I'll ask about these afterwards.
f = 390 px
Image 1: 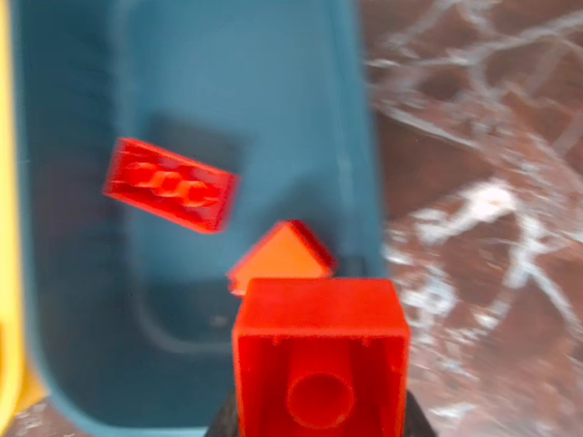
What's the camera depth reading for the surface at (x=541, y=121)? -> 192 millimetres
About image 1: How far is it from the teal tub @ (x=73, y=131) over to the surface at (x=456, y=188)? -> 206 millimetres
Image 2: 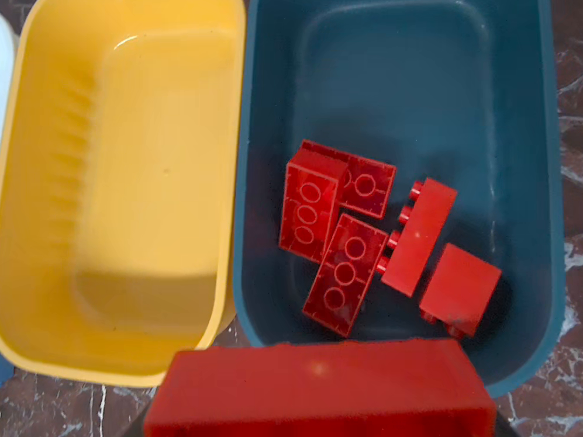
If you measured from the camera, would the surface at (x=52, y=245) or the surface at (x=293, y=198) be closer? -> The surface at (x=293, y=198)
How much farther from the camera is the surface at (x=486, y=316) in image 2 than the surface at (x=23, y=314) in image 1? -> 47 millimetres
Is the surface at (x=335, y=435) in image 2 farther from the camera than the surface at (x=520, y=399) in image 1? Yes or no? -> No
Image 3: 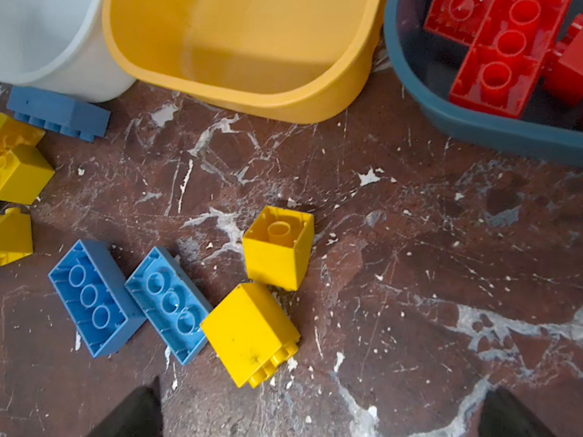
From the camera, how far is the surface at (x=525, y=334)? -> 199 millimetres
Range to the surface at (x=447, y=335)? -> 211 millimetres
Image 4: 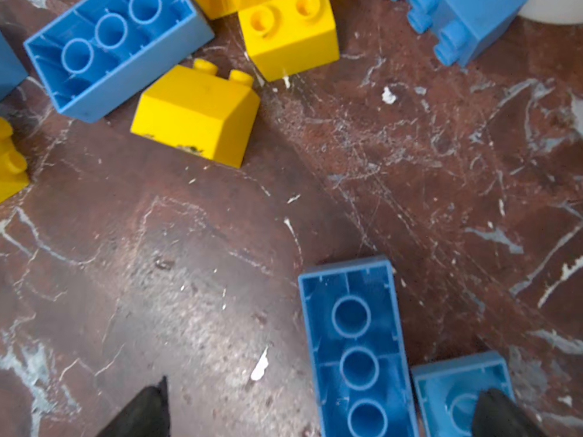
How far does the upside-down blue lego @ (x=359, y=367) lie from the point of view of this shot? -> 140 millimetres
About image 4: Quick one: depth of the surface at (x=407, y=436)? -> 138 millimetres
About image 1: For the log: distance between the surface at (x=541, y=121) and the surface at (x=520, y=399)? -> 132 millimetres
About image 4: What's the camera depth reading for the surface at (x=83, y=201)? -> 178 millimetres
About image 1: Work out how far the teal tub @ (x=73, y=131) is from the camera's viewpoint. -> 216 millimetres
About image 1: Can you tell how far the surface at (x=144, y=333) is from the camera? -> 239 millimetres
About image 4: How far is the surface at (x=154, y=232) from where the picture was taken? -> 172 millimetres
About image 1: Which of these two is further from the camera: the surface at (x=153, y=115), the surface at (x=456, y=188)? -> The surface at (x=153, y=115)
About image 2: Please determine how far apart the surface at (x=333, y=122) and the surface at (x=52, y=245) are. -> 221 millimetres
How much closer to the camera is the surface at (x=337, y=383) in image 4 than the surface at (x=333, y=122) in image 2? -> 133 millimetres
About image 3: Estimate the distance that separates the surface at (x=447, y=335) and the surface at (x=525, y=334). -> 38 millimetres
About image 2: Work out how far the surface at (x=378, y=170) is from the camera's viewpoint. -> 245 millimetres
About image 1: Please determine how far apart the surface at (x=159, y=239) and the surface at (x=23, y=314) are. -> 72 millimetres
